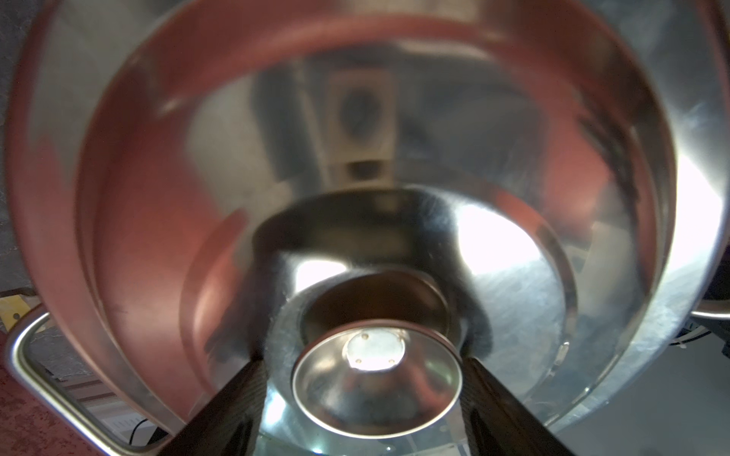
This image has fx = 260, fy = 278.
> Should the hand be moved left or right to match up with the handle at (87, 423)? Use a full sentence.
Horizontally, the handle at (87, 423) is offset from the gripper to the left.
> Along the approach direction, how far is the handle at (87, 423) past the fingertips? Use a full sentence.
Looking down the gripper's axis, the fingertips are behind the handle at (87, 423) by 0.9 centimetres.
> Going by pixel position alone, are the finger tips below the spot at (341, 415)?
No.
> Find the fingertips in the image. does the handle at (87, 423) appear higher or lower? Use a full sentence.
The handle at (87, 423) is lower in the image.
